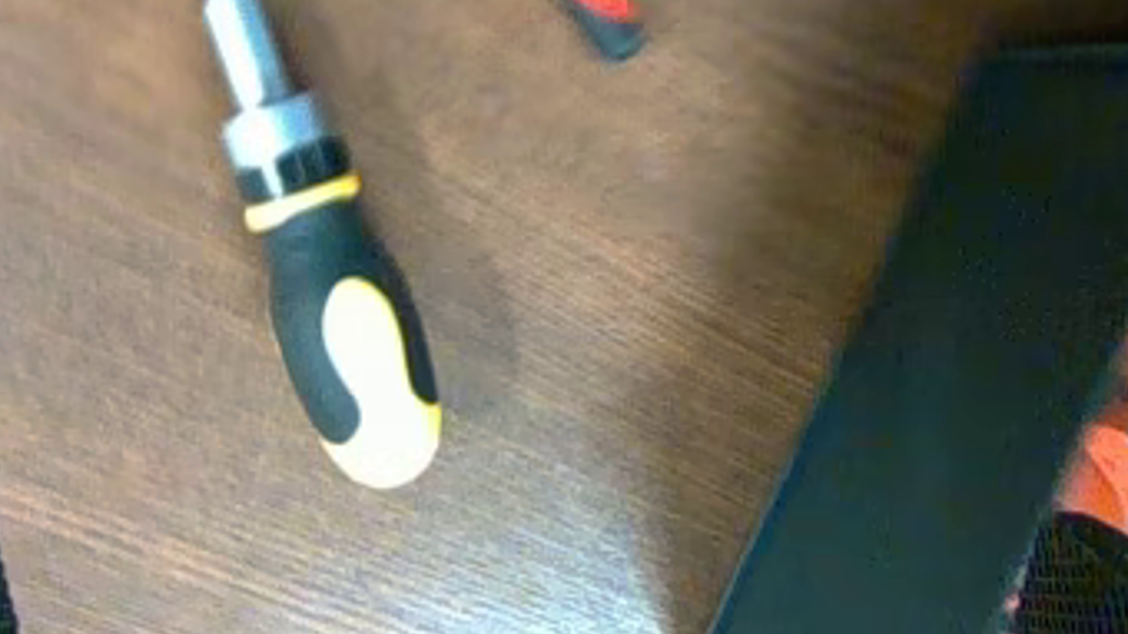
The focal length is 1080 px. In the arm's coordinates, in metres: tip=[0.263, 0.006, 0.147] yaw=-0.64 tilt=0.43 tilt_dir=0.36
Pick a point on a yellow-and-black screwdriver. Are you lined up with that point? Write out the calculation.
Yellow-and-black screwdriver: at (340, 297)
Going straight down, the gripper lands at: (363, 301)
Gap right in the image ≈ -0.006 m
Gap up in the image ≈ 0.001 m
Image right, in the arm's axes = (cos(yaw), sin(yaw)) = (cos(-0.64), sin(-0.64)) = (0.802, -0.597)
Image up, in the arm's axes = (-sin(yaw), cos(yaw)) = (0.597, 0.802)
Move = gap right * image right + gap up * image up = -0.006 * (0.802, -0.597) + 0.001 * (0.597, 0.802) = (-0.004, 0.004) m
New position = tip + move = (0.263, 0.006) + (-0.004, 0.004) = (0.259, 0.010) m
Length of the move = sqrt((-0.004)^2 + 0.004^2) = 0.006 m
Lined up (within 0.02 m)? 0.006 < 0.02, so yes
